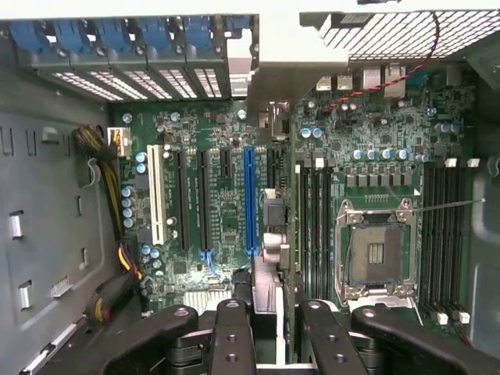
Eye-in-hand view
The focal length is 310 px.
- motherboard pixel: <219, 226>
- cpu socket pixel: <376, 254>
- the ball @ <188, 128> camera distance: no ball in view
